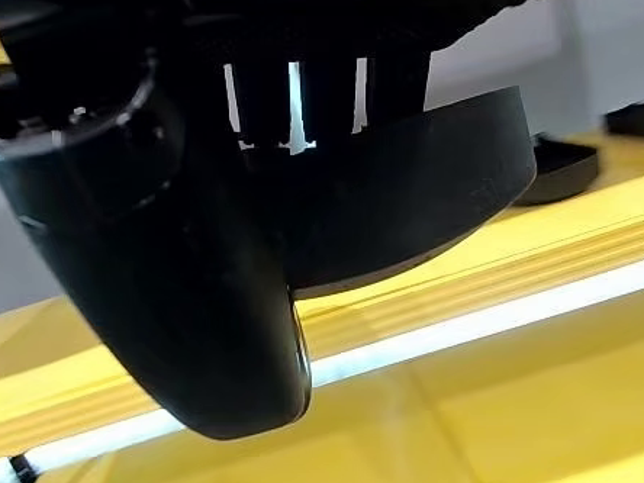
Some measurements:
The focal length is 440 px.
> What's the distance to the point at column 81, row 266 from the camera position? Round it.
2 inches.
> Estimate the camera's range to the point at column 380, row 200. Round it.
3 inches.
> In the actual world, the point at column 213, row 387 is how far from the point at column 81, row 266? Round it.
1 inch.
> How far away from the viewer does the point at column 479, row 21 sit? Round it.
3 inches.
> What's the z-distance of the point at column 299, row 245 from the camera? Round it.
3 inches.
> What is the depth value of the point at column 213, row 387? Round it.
3 inches.
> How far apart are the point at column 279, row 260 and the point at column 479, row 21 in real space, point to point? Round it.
2 inches.
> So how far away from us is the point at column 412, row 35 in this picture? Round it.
3 inches.
